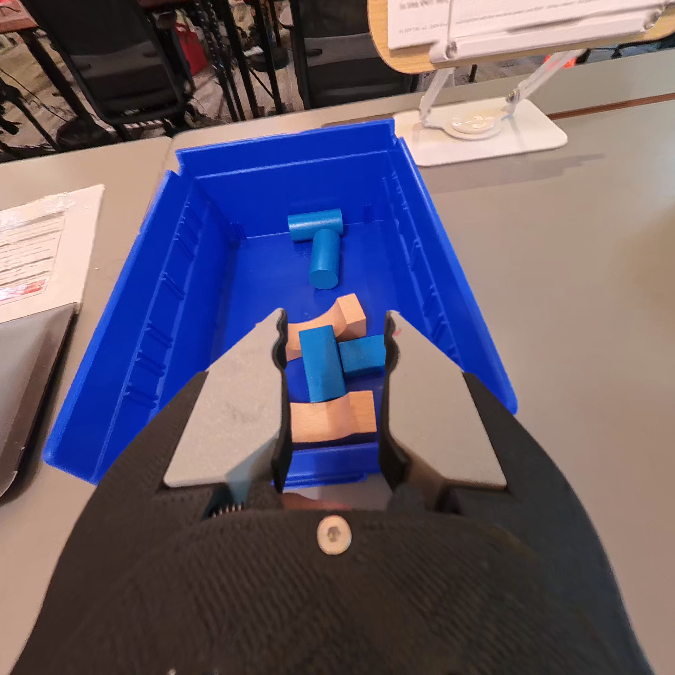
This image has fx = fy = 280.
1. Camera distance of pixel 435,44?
28.2 cm
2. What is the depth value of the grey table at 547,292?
27.1 cm
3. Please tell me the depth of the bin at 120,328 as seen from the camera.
17.6 cm
